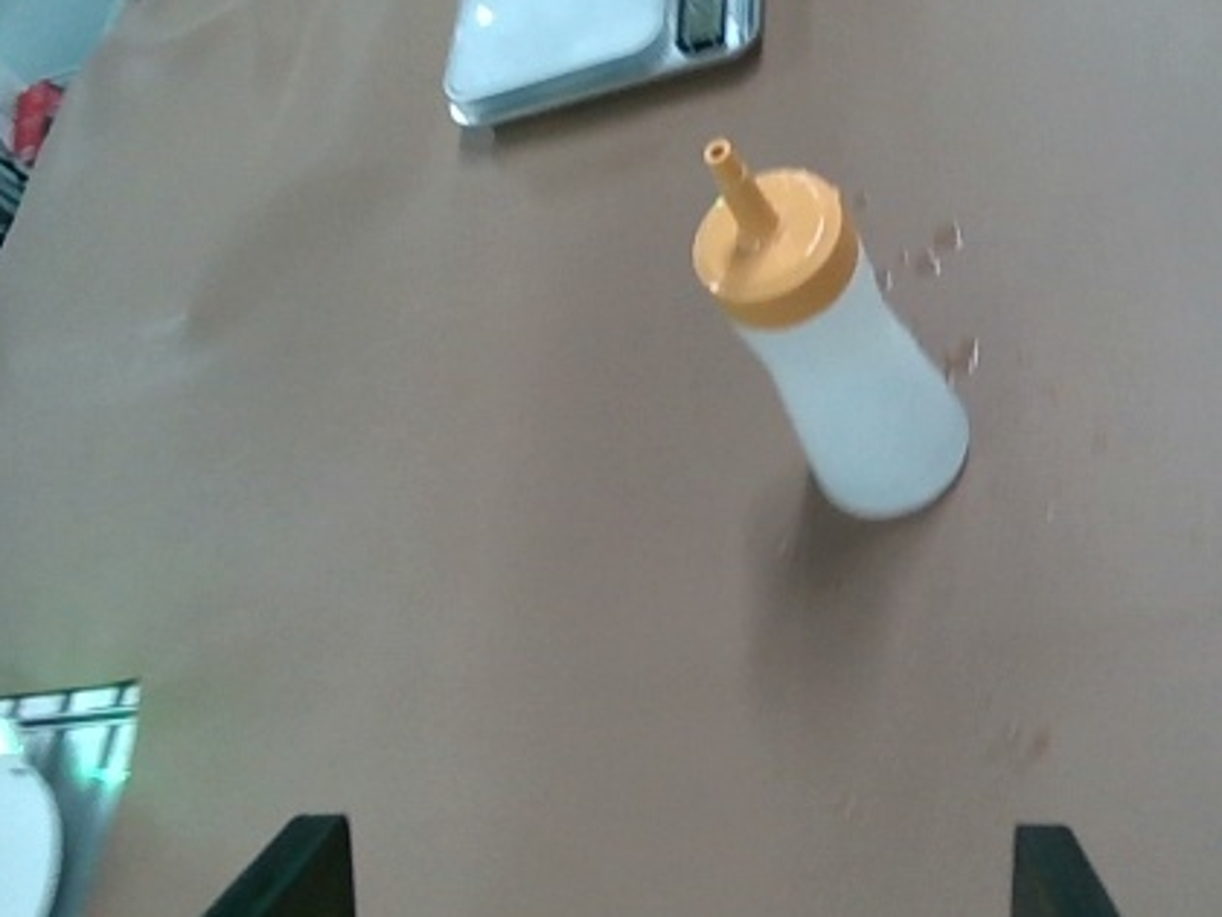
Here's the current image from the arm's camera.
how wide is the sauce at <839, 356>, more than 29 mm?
Yes.

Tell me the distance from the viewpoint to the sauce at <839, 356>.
The camera is 39.0 cm from the sauce at <839, 356>.

